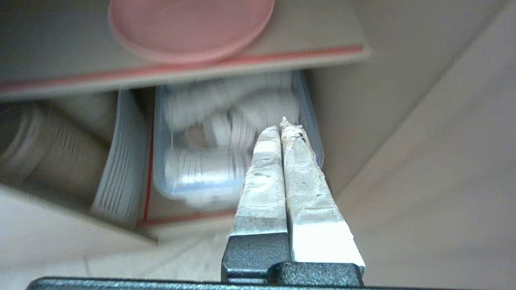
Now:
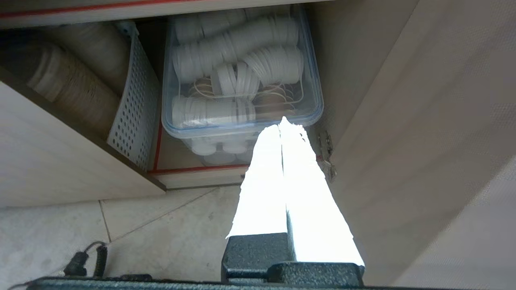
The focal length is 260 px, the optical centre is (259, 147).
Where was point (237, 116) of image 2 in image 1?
[234, 170]
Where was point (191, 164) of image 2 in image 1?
[183, 210]
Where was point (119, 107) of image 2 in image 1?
[106, 165]
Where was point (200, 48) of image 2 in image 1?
[191, 96]
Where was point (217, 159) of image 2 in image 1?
[212, 207]
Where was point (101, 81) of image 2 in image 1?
[86, 134]
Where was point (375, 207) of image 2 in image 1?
[388, 270]
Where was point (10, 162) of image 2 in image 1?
out of view
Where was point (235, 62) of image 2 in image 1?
[229, 109]
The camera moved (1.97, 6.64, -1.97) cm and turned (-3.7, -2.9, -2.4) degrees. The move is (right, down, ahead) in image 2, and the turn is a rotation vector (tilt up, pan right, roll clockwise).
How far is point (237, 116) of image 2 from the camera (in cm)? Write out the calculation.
Match in image 1: (234, 170)
Lens distortion: small
Without the rotation = (234, 170) rotated by (3.7, 2.9, 2.4) degrees = (247, 152)
Parallax in y = 152 - 116 = 36 px
Pixels from centre = 152 - 147 = 5 px
Depth = (focal length · move down - pixels from centre · move ahead) / parallax = (260 · 6.64 - 5 · (-1.97)) / 36 = (1726.4 - (-9.85)) / 36 = 1736.25 / 36 = 48.2 cm
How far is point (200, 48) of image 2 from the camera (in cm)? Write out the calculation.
Match in image 1: (191, 96)
Lens distortion: small
Without the rotation = (191, 96) rotated by (3.7, 2.9, 2.4) degrees = (207, 76)
Parallax in y = 76 - 48 = 28 px
Pixels from centre = 76 - 147 = -71 px
Depth = (focal length · move down - pixels from centre · move ahead) / parallax = (260 · 6.64 - (-71) · (-1.97)) / 28 = (1726.4 - 139.87) / 28 = 1586.53 / 28 = 56.7 cm
